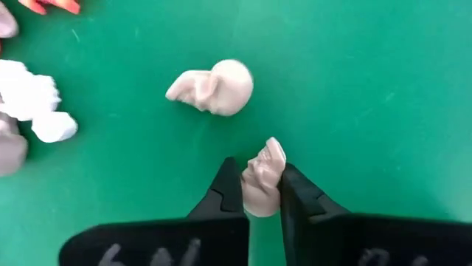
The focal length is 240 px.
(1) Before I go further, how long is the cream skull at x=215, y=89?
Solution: roughly 0.032 m
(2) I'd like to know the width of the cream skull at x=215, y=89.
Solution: roughly 0.020 m
